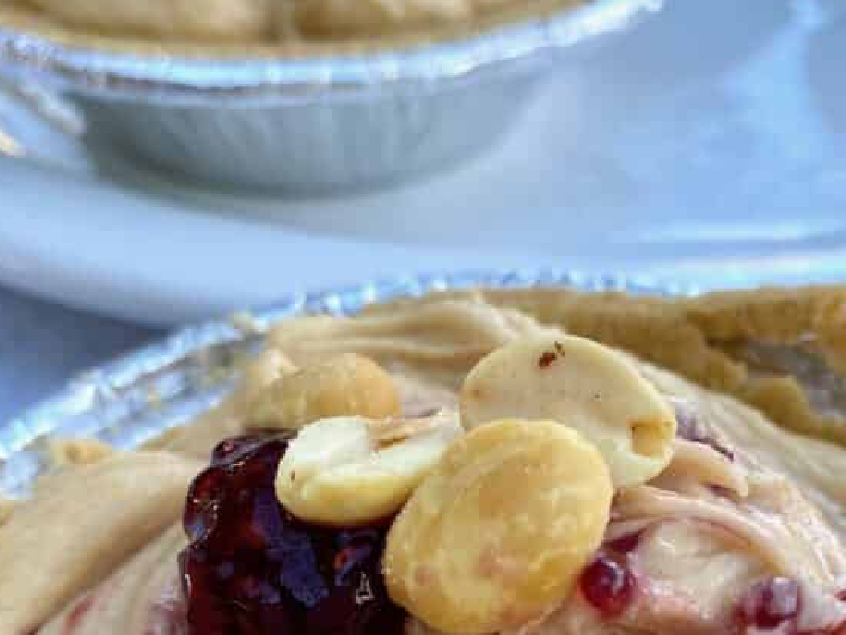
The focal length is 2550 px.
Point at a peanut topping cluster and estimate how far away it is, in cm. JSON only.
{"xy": [475, 470], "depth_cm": 16.8}
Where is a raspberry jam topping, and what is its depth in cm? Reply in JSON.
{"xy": [282, 588], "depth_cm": 17.2}
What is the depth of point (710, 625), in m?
0.177
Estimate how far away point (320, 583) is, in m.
0.172
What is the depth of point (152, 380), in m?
0.218
